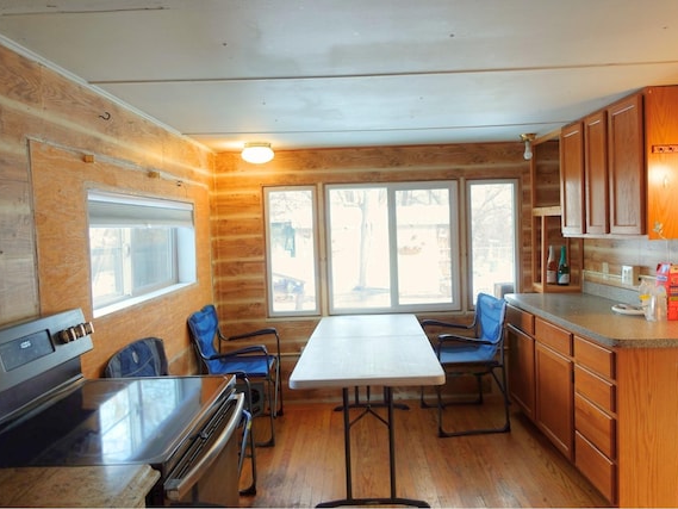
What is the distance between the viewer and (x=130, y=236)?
270cm

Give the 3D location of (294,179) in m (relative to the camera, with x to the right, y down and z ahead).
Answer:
(-0.36, -0.62, 3.71)

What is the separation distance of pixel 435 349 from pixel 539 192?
1.53m

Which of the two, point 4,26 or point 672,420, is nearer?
point 4,26

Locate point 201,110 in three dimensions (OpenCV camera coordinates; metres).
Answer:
(-0.74, -0.78, 2.45)

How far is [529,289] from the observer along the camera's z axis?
3.70m

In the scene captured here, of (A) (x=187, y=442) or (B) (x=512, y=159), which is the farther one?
(B) (x=512, y=159)

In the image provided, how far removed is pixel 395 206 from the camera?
147 inches

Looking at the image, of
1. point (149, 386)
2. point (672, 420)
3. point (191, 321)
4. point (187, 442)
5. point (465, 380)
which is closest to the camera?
point (187, 442)

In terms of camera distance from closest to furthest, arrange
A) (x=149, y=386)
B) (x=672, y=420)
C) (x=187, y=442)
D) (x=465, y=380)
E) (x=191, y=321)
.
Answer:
(x=187, y=442) < (x=149, y=386) < (x=672, y=420) < (x=191, y=321) < (x=465, y=380)

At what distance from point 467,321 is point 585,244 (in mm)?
1097

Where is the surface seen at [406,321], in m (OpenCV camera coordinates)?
(0.50, 0.49, 3.27)

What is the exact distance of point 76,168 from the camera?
1.94 metres

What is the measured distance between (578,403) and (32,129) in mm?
2829

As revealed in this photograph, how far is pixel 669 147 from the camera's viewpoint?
7.22 ft

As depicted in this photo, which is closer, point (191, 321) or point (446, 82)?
point (446, 82)

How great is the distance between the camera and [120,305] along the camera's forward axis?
7.66ft

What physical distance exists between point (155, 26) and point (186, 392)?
49.0 inches

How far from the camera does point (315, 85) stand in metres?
2.06

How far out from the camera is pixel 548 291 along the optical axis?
3.44m

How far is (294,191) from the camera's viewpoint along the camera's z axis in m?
3.76

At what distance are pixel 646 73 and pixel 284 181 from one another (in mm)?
2535

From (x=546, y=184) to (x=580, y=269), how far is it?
737mm
